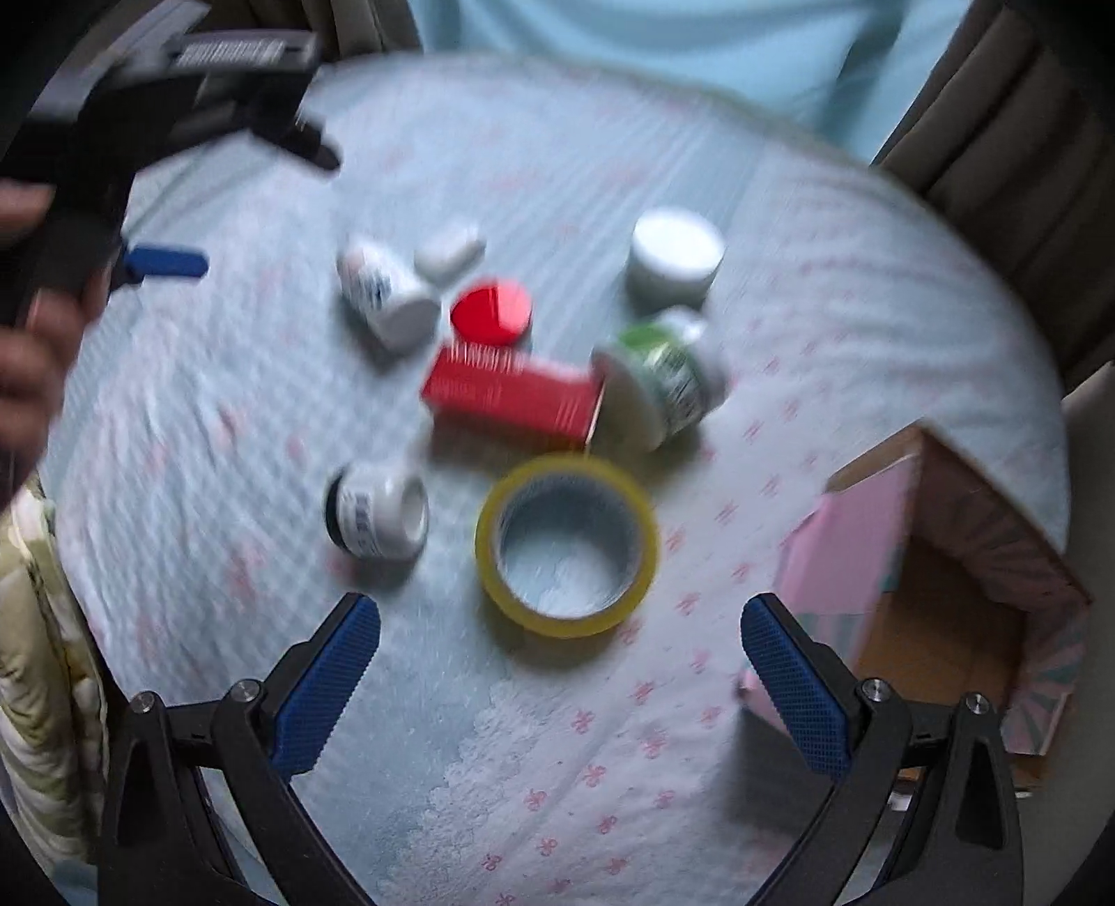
Splitting the photo down the middle, which half would be wrong to throw away if the part of the cardboard box at (915,571) is needed, right or left?
right

Set down on a tray, which would leave more free space on it, the yellow tape roll or the red round cap at (489,313)?
the red round cap

The cardboard box at (915,571) would end up on which side, left or right, if the picture were turned through 180°?
left

